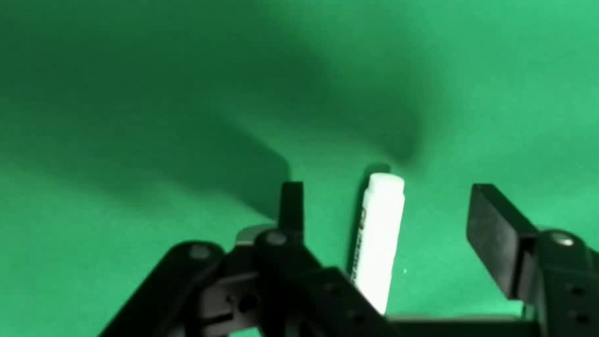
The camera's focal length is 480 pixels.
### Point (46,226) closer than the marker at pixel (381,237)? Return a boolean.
True

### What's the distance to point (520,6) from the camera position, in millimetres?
195 mm.

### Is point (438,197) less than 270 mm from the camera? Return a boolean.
True

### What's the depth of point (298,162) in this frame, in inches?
7.2 in.

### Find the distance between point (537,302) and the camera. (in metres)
0.098 m.

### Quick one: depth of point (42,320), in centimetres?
16.9 cm.

